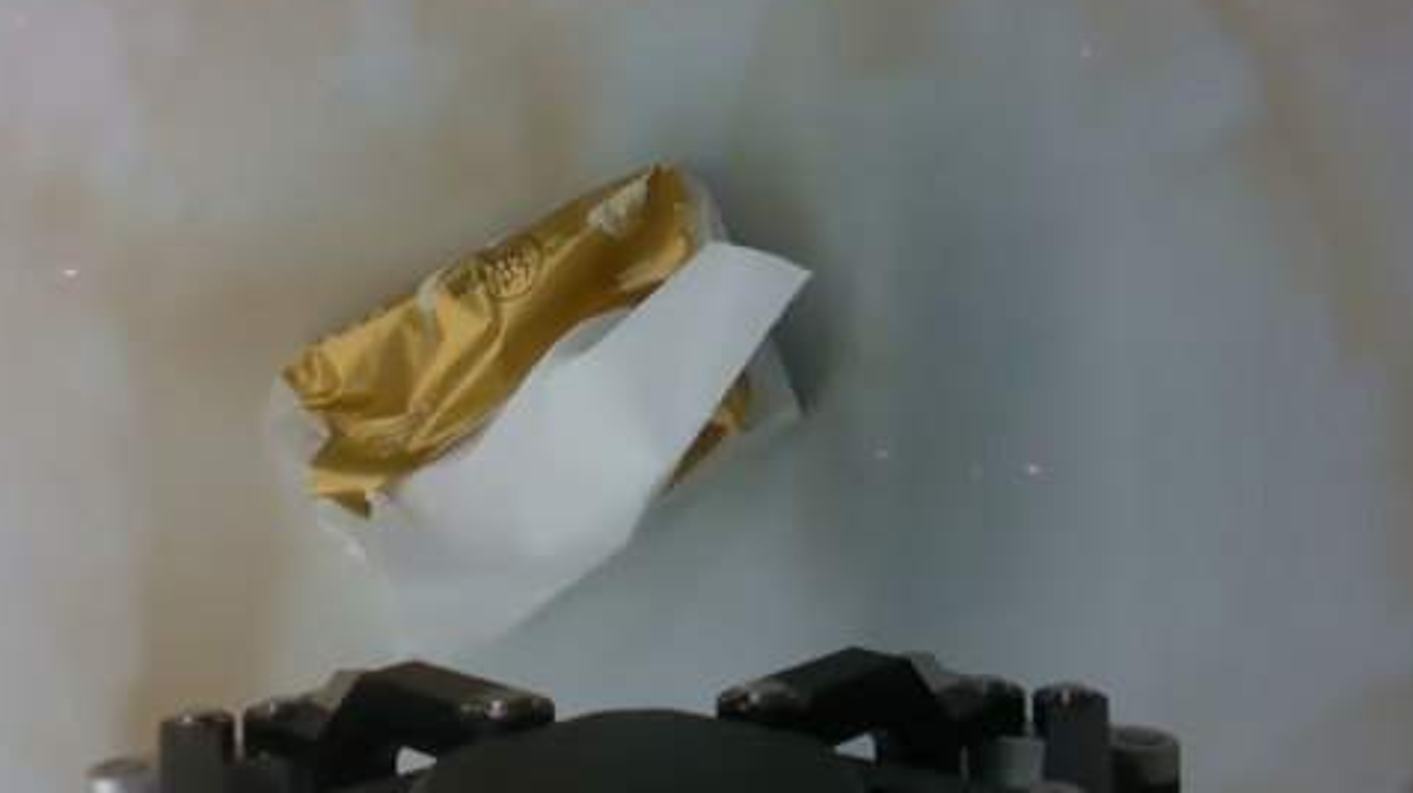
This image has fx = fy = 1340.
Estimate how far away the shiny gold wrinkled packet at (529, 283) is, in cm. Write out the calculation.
Physical span ≈ 13.2 cm
Edge pixels: (327, 436), (675, 173)
Apparent span = √((675 − 327)² + (436 − 173)²) = 436 px
Depth = focal length × physical span / apparent span = 1340 × 13.2 / 436 = 40.6 cm
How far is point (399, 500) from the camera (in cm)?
37.7
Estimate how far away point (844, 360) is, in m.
0.429
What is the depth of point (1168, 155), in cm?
43.1
